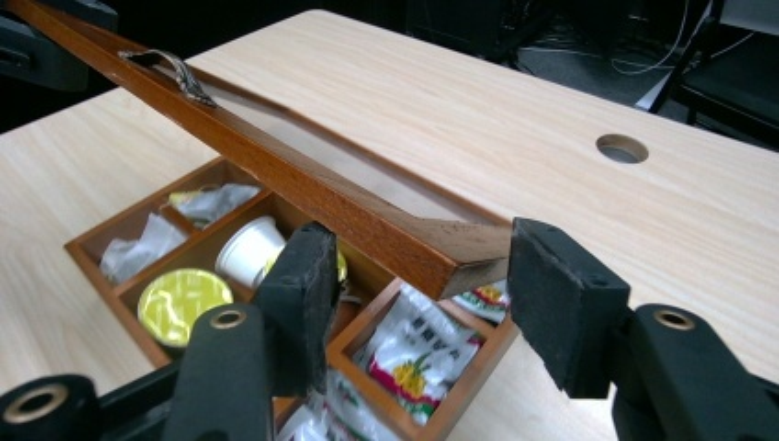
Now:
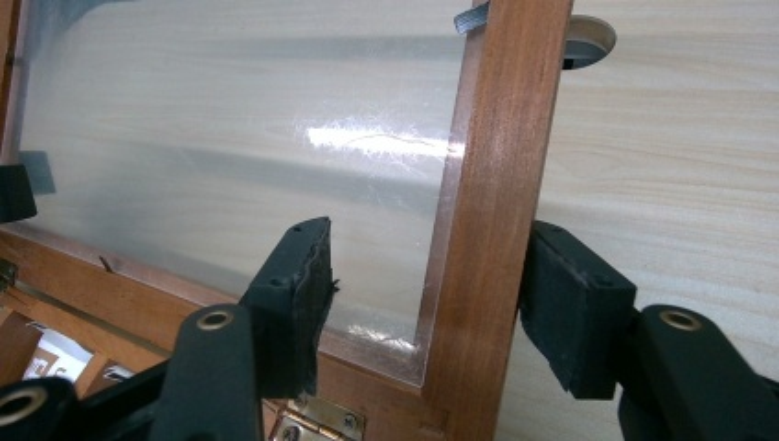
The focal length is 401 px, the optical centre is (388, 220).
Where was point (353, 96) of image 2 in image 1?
[491, 129]
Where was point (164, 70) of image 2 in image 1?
[365, 68]
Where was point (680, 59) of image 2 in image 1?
[675, 177]
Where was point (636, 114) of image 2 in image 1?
[644, 193]
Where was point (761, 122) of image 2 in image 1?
[701, 216]
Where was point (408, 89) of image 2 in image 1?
[525, 137]
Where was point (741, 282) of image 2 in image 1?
[666, 270]
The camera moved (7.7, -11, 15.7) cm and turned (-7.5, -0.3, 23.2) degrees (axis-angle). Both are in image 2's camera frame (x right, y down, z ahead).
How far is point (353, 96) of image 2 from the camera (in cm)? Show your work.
In image 1: (491, 129)
Lens distortion: small
Without the rotation = (491, 129) rotated by (7.5, 0.3, -23.2) degrees = (441, 37)
Shift in x = 441 - 353 = 88 px
Pixels from centre = 441 - 388 = 53 px
Depth = (focal length · move right - pixels from centre · move ahead) / shift = (401 · 7.7 - 53 · 15.7) / 88 = (3087.7 - 832.1) / 88 = 2255.6 / 88 = 25.6 cm
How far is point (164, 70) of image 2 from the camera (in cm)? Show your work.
In image 1: (365, 68)
Lens distortion: small
Without the rotation = (365, 68) rotated by (7.5, 0.3, -23.2) degrees = (294, 29)
Shift in x = 294 - 164 = 130 px
Pixels from centre = 294 - 388 = -94 px
Depth = (focal length · move right - pixels from centre · move ahead) / shift = (401 · 7.7 - (-94) · 15.7) / 130 = (3087.7 - (-1475.8)) / 130 = 4563.5 / 130 = 35.1 cm
